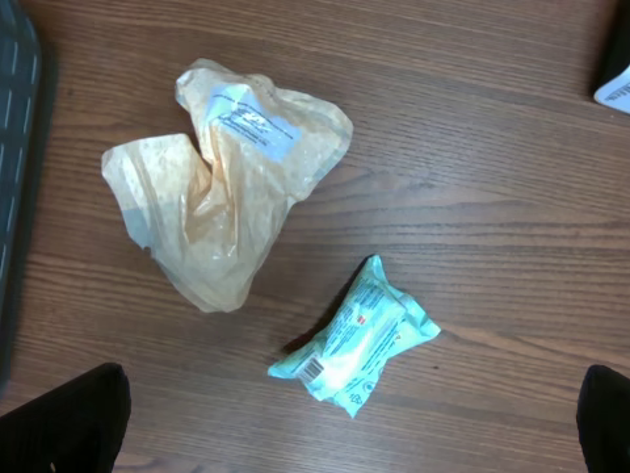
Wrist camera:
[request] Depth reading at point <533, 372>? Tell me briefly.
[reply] About 37.6 centimeters from the camera.
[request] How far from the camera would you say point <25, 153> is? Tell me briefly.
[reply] Approximately 35.4 centimeters.
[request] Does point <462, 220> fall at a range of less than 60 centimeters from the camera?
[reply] yes
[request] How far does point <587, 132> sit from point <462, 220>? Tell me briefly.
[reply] 13.8 centimeters or so.
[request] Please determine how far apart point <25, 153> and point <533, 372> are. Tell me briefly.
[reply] roughly 47.1 centimeters
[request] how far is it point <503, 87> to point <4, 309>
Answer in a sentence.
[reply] It comes to 47.1 centimeters.
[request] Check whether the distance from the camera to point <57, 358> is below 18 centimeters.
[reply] no
